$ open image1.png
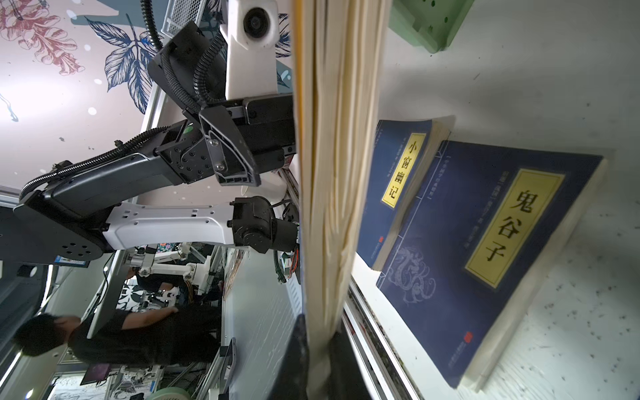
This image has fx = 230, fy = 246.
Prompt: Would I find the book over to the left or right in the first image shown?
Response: right

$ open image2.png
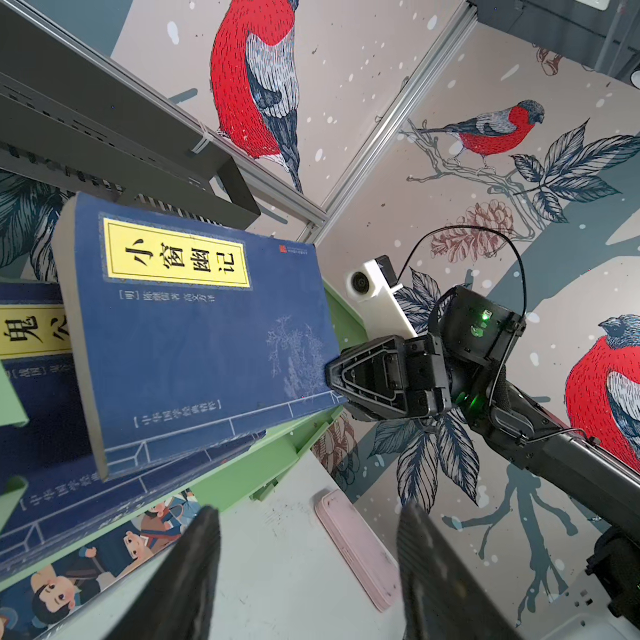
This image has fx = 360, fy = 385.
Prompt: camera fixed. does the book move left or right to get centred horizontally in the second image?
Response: right

